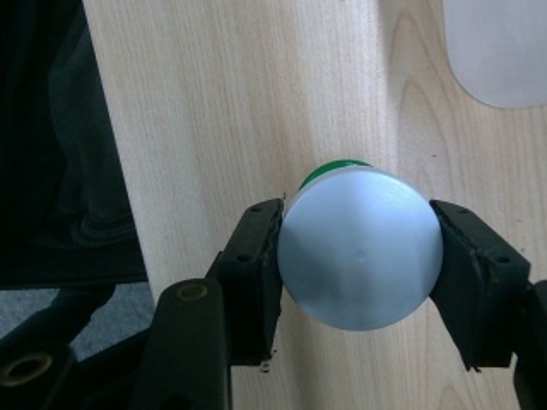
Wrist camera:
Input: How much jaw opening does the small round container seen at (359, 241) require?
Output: 4.0 centimeters
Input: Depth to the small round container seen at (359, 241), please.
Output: 8.8 centimeters
